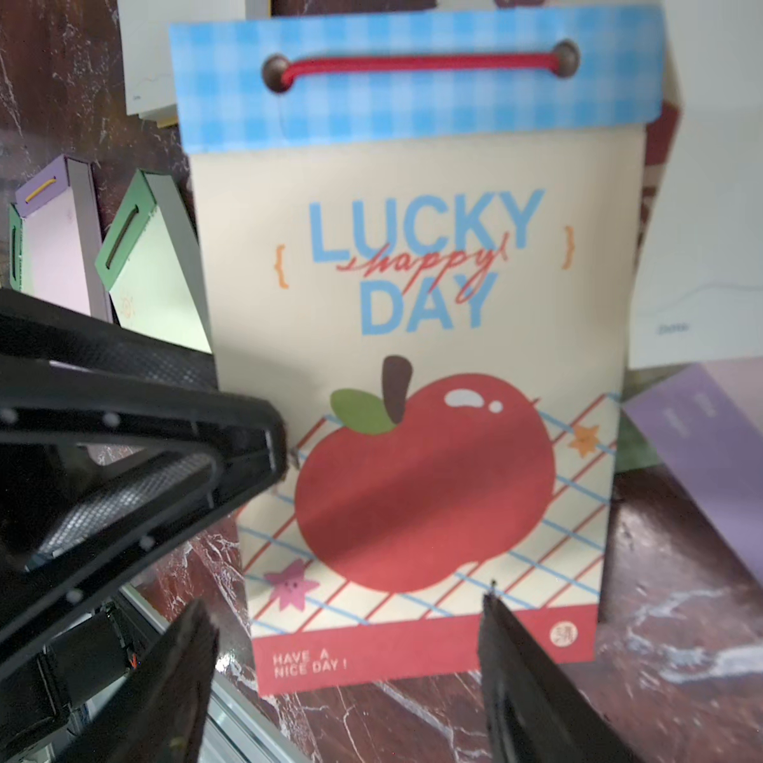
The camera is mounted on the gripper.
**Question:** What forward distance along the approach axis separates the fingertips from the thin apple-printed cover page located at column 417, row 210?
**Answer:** 31mm

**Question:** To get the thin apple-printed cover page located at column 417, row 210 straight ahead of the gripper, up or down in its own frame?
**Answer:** up

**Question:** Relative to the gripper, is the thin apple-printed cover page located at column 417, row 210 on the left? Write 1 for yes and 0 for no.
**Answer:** 0

